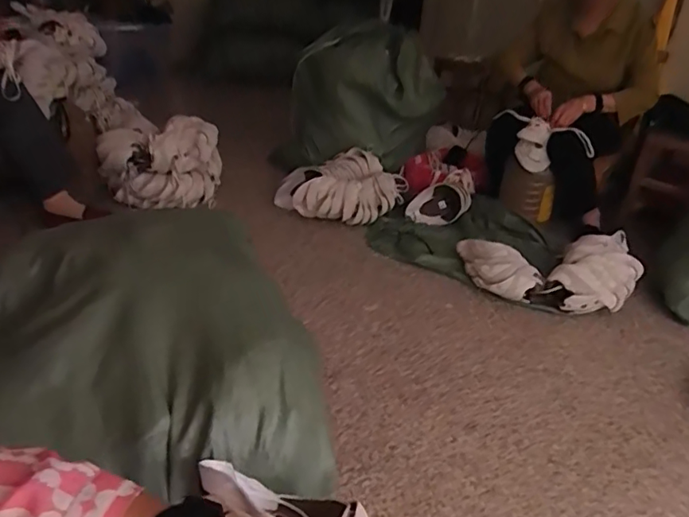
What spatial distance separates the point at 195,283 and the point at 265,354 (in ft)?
0.55

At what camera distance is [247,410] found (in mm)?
775

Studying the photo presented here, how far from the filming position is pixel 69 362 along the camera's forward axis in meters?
0.80

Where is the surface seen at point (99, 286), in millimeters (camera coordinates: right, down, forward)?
(-401, 46, 878)

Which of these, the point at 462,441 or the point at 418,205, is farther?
the point at 418,205

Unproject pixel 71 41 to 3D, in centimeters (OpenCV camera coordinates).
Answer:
(-74.9, -59.4, 147.5)

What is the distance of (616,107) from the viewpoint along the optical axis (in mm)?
1754

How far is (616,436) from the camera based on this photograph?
43.89 inches

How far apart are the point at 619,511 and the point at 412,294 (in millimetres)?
697

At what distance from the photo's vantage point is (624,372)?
129.2 centimetres

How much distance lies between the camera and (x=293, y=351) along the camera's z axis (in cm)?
88.9

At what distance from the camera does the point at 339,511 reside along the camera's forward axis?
29.55 inches

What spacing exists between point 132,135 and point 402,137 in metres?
0.91

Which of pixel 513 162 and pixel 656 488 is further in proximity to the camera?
pixel 513 162

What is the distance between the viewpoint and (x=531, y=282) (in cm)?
145.2

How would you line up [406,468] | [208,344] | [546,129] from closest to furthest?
[208,344] < [406,468] < [546,129]

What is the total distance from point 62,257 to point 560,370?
1088 mm

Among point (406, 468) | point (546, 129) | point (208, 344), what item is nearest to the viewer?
point (208, 344)

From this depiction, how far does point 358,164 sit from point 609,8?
944 millimetres

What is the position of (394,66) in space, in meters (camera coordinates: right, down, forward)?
(0.174, -0.672, 1.881)

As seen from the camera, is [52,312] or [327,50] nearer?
[52,312]

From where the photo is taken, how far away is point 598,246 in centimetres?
155.5

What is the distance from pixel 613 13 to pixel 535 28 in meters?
0.24
